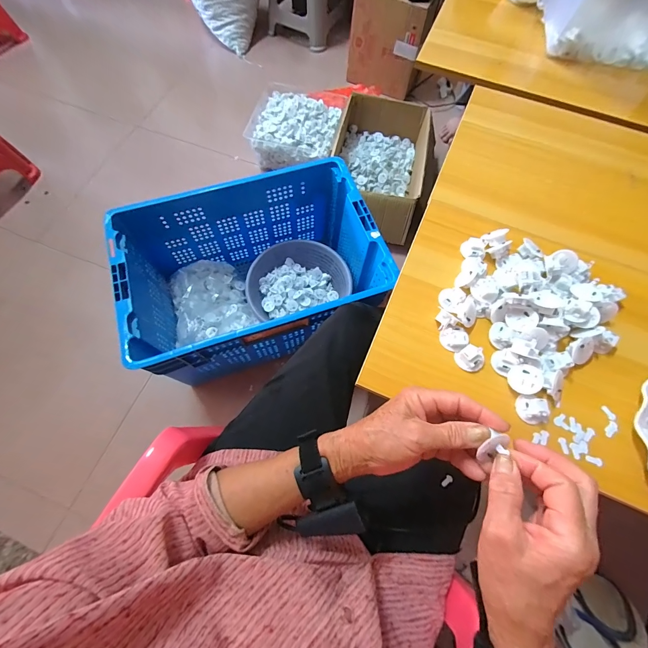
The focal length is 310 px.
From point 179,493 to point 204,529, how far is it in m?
0.045

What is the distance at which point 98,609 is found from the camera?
18.8 centimetres

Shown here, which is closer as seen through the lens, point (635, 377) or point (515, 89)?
point (635, 377)

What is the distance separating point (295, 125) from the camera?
42.26 inches

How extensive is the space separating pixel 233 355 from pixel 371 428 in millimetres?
548

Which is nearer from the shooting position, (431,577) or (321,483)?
(321,483)

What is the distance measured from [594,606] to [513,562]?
2.715ft

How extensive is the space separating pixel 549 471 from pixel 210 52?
1.860 meters

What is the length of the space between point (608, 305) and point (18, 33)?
2.295m

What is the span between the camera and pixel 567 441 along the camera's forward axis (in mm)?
341

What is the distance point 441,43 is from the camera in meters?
0.685

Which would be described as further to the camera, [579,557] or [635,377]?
[635,377]

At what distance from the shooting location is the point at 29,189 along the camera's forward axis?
1.105m

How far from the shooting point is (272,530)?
0.359 meters

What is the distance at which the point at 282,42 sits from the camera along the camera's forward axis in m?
1.479

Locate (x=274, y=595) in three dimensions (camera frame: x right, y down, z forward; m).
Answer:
(-0.046, 0.250, 0.290)

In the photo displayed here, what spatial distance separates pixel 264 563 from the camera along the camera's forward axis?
0.987 feet

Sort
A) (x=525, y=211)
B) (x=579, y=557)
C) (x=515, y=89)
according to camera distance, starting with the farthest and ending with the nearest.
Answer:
(x=515, y=89), (x=525, y=211), (x=579, y=557)

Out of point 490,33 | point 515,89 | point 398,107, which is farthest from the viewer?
point 398,107

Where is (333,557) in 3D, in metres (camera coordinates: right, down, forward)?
(0.011, 0.255, 0.343)

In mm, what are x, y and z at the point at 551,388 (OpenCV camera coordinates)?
(252, 71, 348)

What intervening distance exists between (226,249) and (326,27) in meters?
1.211

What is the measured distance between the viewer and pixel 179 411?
1.010m
